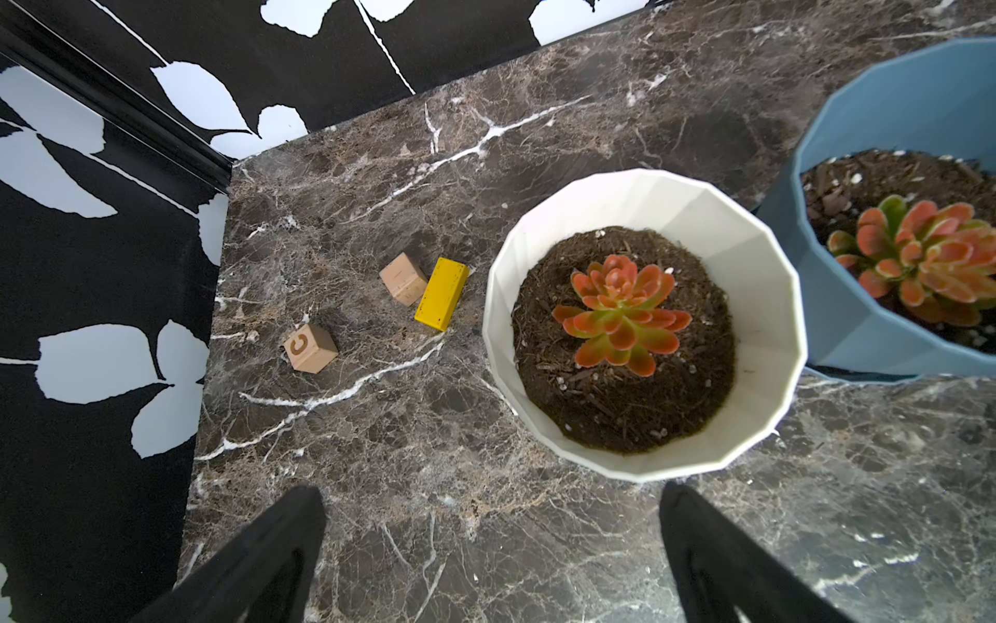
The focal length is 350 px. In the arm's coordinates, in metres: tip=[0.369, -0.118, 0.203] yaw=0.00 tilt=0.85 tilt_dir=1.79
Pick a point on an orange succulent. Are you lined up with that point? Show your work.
Orange succulent: pixel (620, 313)
Spot straight below the gripper: (550, 461)
Offset right in the picture ≈ 0.050 m
Offset up in the picture ≈ 0.071 m
Picture right, in the arm's axes = (cos(yaw), sin(yaw)) = (cos(0.00), sin(0.00)) = (1.000, 0.000)
Picture up, in the arm's axes = (-sin(yaw), cos(yaw)) = (0.000, 1.000)
Move = offset right · picture right + offset up · picture up = 0.050 · (1.000, 0.000) + 0.071 · (0.000, 1.000) = (0.050, 0.071) m
New position = tip + move = (0.369, -0.118) + (0.050, 0.071) = (0.419, -0.047) m
Length of the move = √(0.050² + 0.071²) = 0.087 m
Lined up (within 0.02 m)? 0.087 ≥ 0.02, so no
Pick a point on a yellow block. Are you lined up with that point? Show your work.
Yellow block: pixel (443, 293)
Spot straight below the gripper: (550, 461)
Offset right in the picture ≈ -0.086 m
Offset up in the picture ≈ 0.130 m
Picture right, in the arm's axes = (cos(yaw), sin(yaw)) = (cos(0.00), sin(0.00)) = (1.000, 0.000)
Picture up, in the arm's axes = (-sin(yaw), cos(yaw)) = (0.000, 1.000)
Move = offset right · picture right + offset up · picture up = -0.086 · (1.000, 0.000) + 0.130 · (0.000, 1.000) = (-0.086, 0.130) m
New position = tip + move = (0.369, -0.118) + (-0.086, 0.130) = (0.283, 0.012) m
Length of the move = √((-0.086)² + 0.130²) = 0.156 m
Lined up (within 0.02 m)? 0.156 ≥ 0.02, so no
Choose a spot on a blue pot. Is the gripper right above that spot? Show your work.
Blue pot: pixel (889, 107)
Spot straight below the gripper: (550, 461)
Offset right in the picture ≈ 0.193 m
Offset up in the picture ≈ 0.164 m
Picture right, in the arm's axes = (cos(yaw), sin(yaw)) = (cos(0.00), sin(0.00)) = (1.000, 0.000)
Picture up, in the arm's axes = (-sin(yaw), cos(yaw)) = (0.000, 1.000)
Move = offset right · picture right + offset up · picture up = 0.193 · (1.000, 0.000) + 0.164 · (0.000, 1.000) = (0.193, 0.164) m
New position = tip + move = (0.369, -0.118) + (0.193, 0.164) = (0.562, 0.046) m
Length of the move = √(0.193² + 0.164²) = 0.253 m
Lined up (within 0.02 m)? 0.253 ≥ 0.02, so no
